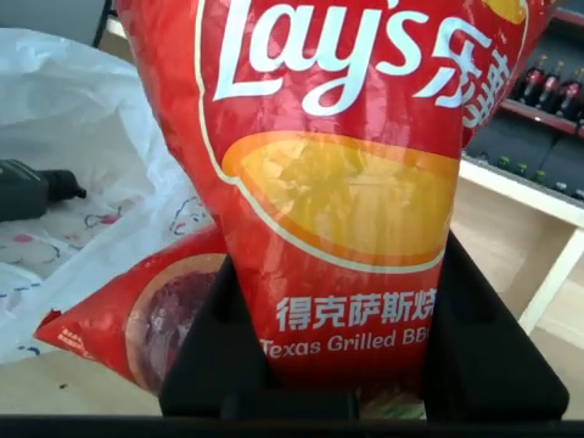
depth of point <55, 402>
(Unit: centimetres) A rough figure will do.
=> ~24 cm
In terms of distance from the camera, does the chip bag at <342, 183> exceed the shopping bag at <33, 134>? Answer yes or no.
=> no
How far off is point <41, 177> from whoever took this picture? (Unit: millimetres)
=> ~385 mm
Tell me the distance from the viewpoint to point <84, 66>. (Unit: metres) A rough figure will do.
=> ~0.38 m
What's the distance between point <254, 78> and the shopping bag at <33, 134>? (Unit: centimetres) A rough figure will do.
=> ~41 cm
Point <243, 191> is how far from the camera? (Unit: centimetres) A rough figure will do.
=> ~7 cm
